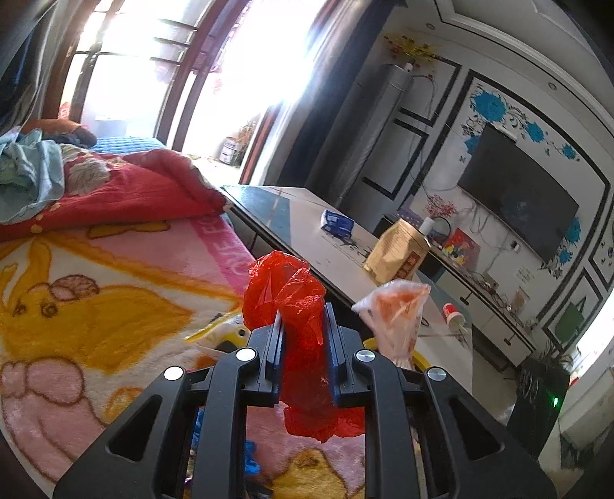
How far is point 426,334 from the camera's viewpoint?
724 millimetres

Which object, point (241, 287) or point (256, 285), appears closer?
point (256, 285)

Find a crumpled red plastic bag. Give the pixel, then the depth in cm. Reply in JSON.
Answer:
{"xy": [286, 291], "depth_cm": 10.9}

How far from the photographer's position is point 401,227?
0.80 meters

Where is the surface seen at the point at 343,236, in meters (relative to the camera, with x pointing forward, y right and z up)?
(1.109, 0.179, 0.077)

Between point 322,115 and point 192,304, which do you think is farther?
point 322,115

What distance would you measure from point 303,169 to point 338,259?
1.40 metres

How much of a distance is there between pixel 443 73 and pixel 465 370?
2685 millimetres

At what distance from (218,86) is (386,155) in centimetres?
187.1

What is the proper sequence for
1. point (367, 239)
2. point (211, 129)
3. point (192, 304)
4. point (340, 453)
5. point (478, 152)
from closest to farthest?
point (340, 453)
point (192, 304)
point (367, 239)
point (478, 152)
point (211, 129)

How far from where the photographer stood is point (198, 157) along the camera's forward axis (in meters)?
2.55

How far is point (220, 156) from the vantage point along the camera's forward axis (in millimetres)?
2772

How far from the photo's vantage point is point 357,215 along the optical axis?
8.315ft

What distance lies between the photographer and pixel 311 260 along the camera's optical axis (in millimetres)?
809

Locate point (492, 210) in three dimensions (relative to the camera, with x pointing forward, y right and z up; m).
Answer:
(1.641, 1.728, 0.386)

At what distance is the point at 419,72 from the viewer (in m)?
1.77

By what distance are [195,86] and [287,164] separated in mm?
985

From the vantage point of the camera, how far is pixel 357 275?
864 millimetres
